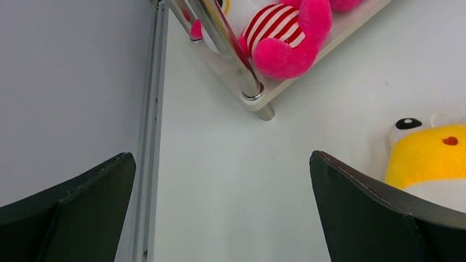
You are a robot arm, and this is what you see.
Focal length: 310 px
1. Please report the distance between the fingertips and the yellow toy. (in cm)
Approx. 22.9 centimeters.
